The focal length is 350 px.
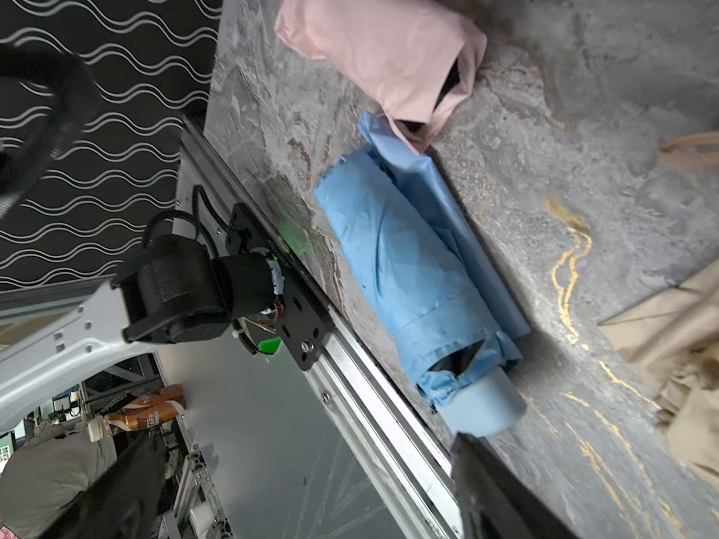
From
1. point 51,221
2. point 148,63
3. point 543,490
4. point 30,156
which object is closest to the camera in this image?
point 30,156

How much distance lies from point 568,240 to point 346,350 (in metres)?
0.195

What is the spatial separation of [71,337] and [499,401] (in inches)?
12.74

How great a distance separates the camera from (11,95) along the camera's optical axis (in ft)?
1.150

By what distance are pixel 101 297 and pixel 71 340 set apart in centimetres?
4.1

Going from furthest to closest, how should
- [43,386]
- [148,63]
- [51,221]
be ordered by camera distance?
[51,221] → [148,63] → [43,386]

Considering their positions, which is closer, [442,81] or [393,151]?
[442,81]

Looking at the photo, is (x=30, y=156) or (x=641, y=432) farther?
(x=641, y=432)

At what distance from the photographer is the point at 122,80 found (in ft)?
1.371

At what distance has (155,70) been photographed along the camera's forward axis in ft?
1.437

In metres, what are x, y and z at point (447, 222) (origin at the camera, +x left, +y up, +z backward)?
(-0.054, 0.029, -0.236)

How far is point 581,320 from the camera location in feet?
0.664

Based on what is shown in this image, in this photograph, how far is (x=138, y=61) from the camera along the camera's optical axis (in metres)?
0.418

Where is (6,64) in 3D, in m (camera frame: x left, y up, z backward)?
(0.122, 0.066, -0.102)

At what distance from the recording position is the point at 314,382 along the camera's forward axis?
0.362 meters

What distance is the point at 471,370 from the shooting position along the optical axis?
20.1cm

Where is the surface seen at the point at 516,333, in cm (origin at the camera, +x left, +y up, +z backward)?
(-8.7, -3.4, -21.9)

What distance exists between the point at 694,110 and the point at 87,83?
0.784 ft

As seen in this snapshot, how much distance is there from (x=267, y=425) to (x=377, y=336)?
24.7 centimetres

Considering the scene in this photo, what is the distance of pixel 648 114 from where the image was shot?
17.2 centimetres

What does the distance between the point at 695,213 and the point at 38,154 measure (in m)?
0.268

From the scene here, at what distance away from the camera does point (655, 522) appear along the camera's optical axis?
197mm
